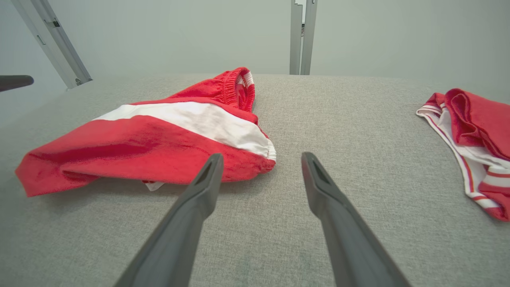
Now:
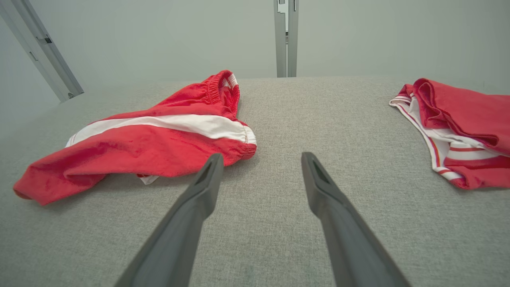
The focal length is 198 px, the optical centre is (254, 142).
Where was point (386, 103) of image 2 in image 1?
[412, 112]
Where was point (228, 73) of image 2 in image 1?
[246, 71]
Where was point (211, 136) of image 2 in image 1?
[225, 142]
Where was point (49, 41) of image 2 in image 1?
[57, 25]
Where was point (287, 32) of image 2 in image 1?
[303, 23]
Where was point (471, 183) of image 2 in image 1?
[509, 215]
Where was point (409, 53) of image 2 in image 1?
[432, 54]
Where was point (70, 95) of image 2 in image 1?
[78, 82]
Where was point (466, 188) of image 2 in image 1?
[504, 220]
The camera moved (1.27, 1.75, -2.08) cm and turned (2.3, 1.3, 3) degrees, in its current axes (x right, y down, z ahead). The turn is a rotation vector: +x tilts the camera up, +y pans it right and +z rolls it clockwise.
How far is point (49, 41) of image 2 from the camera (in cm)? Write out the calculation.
Same point in image 1: (57, 25)
Lens distortion: too large to triangulate
Depth ~ 80.3 cm
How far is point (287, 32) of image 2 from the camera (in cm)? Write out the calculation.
Same point in image 1: (303, 23)
Lens distortion: small
With the camera's turn undone = (303, 23) rotated by (-2.3, -1.3, -3) degrees = (291, 32)
Parallax in x = 291 - 287 = 4 px, too small to triangulate
Depth ~ 67.0 cm
